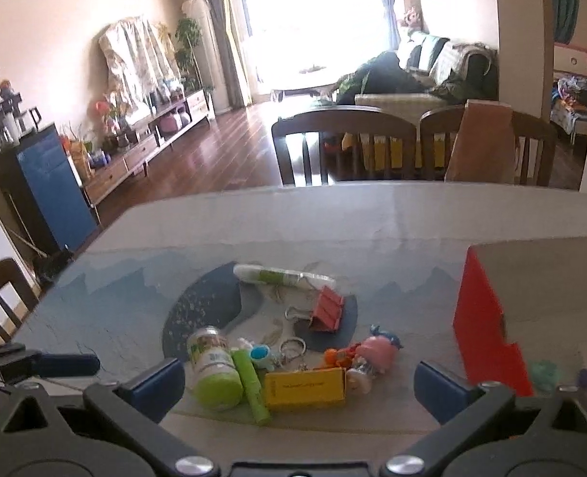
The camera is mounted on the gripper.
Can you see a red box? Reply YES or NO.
YES.

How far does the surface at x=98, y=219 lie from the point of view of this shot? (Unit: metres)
~2.459 m.

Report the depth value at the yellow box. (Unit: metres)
~0.287 m.

